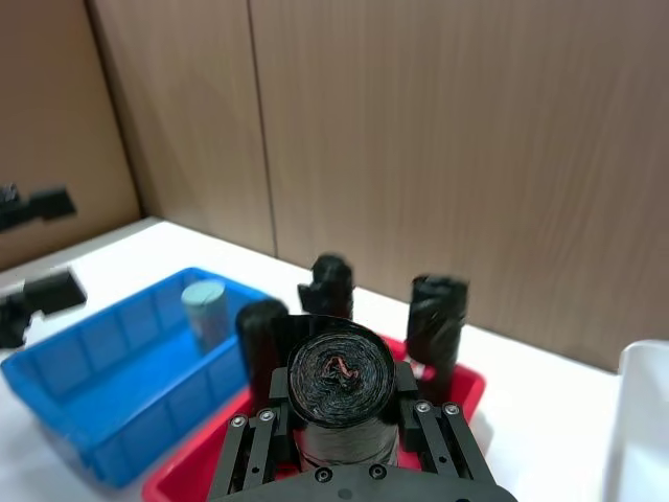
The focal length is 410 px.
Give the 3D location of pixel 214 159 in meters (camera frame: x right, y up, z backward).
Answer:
(-0.201, 0.157, -0.701)

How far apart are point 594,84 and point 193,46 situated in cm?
54.0

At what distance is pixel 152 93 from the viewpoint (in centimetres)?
72.5

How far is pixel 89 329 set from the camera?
45.5cm

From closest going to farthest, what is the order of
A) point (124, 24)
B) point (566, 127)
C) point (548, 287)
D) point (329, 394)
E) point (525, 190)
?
point (329, 394)
point (566, 127)
point (525, 190)
point (548, 287)
point (124, 24)

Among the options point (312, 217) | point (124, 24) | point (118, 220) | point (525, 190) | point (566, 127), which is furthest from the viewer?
point (118, 220)

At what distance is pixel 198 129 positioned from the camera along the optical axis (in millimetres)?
694

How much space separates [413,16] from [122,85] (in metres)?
0.58

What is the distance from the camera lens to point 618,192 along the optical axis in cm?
38.4

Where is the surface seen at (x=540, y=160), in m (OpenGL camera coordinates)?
(0.210, 0.092, -0.412)

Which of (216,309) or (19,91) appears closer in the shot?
(216,309)

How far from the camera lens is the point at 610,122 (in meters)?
0.36

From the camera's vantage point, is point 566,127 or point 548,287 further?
point 548,287

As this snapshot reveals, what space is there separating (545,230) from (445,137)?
0.15 meters

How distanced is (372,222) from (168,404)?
0.33 m

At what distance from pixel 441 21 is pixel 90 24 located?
0.66 metres

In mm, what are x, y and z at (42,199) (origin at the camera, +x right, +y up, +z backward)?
(-159, 29, -223)

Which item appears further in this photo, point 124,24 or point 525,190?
point 124,24

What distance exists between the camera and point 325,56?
0.51 meters

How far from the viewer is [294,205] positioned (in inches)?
25.14

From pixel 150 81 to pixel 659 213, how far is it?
752 mm

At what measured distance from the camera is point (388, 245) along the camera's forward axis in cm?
56.7

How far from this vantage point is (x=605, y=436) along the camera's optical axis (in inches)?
15.17
